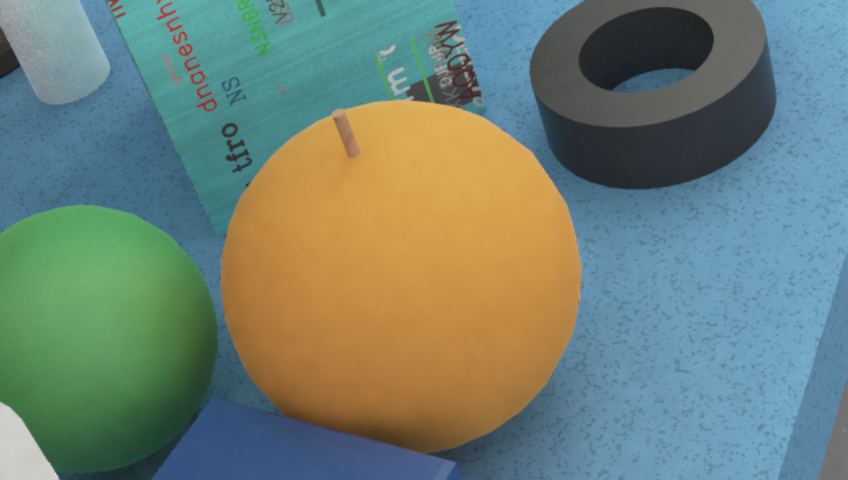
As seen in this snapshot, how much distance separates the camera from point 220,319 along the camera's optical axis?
1.377ft

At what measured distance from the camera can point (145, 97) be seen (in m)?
0.495

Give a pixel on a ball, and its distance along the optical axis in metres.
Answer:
(101, 335), 0.356 metres

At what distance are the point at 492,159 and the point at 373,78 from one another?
95mm

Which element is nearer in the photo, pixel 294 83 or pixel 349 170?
pixel 349 170

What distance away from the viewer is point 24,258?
362 millimetres

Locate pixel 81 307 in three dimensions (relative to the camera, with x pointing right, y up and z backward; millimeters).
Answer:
(-68, -13, -356)

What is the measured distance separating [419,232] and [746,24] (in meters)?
0.126

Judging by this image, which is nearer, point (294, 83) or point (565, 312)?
point (565, 312)

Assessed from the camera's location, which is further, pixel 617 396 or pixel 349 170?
pixel 617 396

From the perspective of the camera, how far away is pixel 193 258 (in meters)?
0.439

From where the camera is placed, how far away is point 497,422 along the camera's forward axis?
0.351m

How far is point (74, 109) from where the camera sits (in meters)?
0.500

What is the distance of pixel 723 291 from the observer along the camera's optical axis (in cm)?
38.3

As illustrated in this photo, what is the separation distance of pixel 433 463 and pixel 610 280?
0.085 metres

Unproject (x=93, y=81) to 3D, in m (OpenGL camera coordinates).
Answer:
(-0.092, 0.044, -0.502)

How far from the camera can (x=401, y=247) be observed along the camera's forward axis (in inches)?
12.91

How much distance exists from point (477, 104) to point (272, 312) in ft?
0.414
